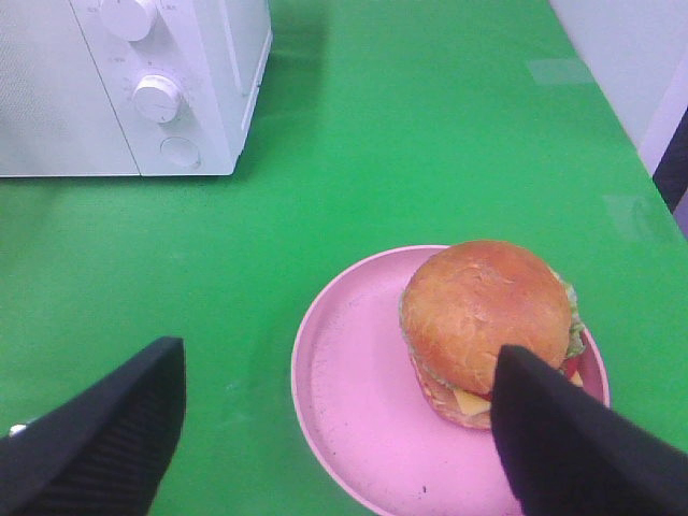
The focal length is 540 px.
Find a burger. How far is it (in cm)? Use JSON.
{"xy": [489, 328], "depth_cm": 30.2}
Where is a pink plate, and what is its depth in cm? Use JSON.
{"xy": [344, 399], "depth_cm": 36.9}
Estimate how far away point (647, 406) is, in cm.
36.5
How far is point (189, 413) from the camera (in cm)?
37.6
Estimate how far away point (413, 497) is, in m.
0.326
